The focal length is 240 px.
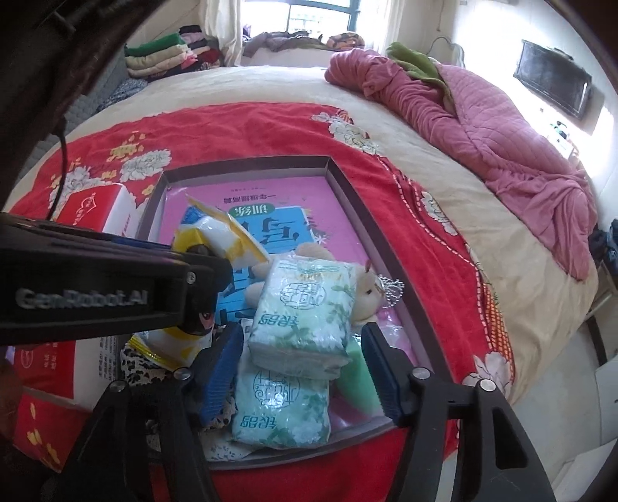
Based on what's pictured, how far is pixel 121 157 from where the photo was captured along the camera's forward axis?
1.100 feet

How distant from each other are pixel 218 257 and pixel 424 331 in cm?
15.5

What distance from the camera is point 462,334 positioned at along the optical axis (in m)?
0.180

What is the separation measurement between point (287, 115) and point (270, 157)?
262mm

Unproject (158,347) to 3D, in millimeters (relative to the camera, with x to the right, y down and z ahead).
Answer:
(-82, 47, 111)

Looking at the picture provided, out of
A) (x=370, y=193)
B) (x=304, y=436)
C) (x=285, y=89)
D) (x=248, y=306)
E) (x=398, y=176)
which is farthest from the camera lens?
(x=285, y=89)

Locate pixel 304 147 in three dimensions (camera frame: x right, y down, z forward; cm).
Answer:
(-0.1, -18.8, 35.3)

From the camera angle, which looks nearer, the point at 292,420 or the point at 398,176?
the point at 292,420

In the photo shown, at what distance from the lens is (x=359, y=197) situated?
0.243m

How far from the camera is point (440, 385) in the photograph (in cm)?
6.5

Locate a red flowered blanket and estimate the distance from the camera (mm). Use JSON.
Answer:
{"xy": [240, 128], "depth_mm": 407}

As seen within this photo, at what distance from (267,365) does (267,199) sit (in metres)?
0.203

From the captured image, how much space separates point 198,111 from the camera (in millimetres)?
453

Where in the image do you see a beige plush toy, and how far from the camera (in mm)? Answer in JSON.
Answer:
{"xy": [367, 294], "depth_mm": 160}

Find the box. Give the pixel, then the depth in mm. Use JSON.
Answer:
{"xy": [247, 164], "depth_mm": 279}

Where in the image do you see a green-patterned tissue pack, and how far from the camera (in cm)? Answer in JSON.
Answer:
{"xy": [305, 313], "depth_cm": 11.7}

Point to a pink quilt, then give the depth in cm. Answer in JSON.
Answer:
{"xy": [483, 124], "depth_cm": 44.4}

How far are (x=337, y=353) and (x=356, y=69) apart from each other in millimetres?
1027

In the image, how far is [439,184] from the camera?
0.360m

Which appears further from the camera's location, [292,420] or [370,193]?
[370,193]

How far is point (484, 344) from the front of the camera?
7.09 inches

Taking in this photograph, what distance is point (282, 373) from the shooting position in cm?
11.5
